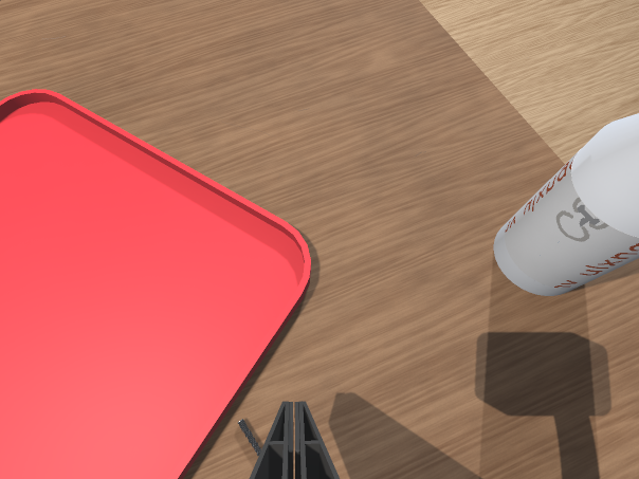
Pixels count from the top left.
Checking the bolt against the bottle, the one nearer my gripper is the bolt.
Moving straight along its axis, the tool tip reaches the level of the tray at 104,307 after seventy-eight millimetres.
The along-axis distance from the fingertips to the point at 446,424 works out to thirty-four millimetres.
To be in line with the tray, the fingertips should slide one hundred sixteen millimetres to the left.
